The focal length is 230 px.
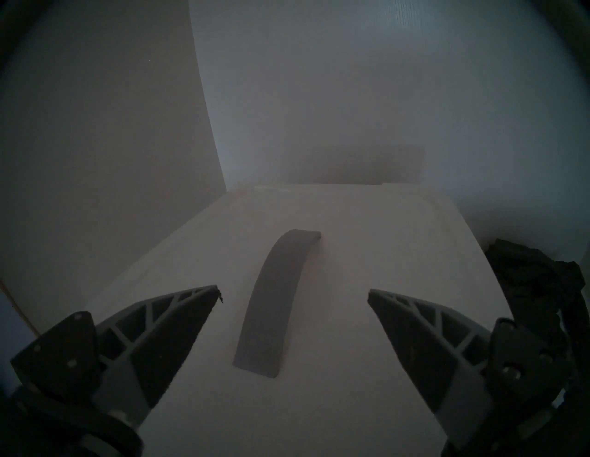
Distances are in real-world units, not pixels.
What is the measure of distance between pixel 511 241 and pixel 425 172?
0.258 meters

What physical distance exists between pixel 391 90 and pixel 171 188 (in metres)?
0.472

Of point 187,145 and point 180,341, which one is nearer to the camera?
point 180,341

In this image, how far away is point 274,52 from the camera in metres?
0.408

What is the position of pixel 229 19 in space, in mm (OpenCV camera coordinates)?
(-132, -432, 393)

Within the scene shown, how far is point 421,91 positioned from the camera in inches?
14.14

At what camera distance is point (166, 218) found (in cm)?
45.2

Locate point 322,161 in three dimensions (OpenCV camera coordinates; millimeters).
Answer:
(66, -147, 493)

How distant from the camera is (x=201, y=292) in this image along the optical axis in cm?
9.5

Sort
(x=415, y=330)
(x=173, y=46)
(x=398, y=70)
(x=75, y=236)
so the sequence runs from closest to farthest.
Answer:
(x=415, y=330) < (x=75, y=236) < (x=398, y=70) < (x=173, y=46)

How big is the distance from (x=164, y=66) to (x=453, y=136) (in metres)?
0.573

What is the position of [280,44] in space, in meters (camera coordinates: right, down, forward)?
(-0.026, -0.358, 0.396)

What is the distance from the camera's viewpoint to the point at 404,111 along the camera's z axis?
0.387m

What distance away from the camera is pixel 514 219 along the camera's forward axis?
0.398 meters

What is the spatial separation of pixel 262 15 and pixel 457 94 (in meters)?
0.394

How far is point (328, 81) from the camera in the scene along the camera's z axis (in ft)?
1.334

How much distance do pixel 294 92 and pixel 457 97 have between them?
1.007 ft

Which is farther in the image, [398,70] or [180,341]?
[398,70]

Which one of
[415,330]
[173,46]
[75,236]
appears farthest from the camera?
[173,46]

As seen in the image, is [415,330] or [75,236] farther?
[75,236]

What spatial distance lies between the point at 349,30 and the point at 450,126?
25.2 cm

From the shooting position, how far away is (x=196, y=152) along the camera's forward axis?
0.508 meters

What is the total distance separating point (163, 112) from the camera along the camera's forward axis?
40.8 centimetres
